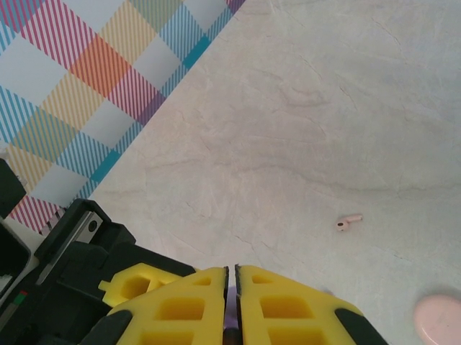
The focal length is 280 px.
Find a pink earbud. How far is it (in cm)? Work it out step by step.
Location: (343, 223)
Edges: (336, 227), (362, 215)
Size in the image = sqrt((362 - 336)^2 + (227 - 215)^2) = 29 px
Actual size: about 3.3 cm
Depth = focal length * actual size / size in the image = 280 * 3.3 / 29 = 31.9 cm
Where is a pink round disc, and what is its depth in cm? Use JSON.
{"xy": [437, 312], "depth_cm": 25.3}
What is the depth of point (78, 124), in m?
0.580
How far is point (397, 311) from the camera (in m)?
0.281
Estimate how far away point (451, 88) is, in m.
0.340
